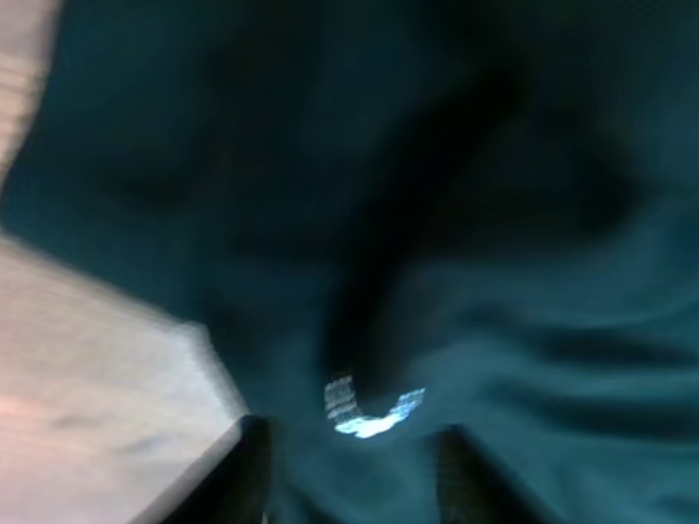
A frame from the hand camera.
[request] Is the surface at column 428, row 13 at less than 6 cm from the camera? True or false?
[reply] False
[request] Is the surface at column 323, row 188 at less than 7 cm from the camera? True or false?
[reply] False
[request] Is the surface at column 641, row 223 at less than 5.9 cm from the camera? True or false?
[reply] False
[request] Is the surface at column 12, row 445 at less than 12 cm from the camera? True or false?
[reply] False
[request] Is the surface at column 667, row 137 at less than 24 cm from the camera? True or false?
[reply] True
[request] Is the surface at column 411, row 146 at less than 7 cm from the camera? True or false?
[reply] False
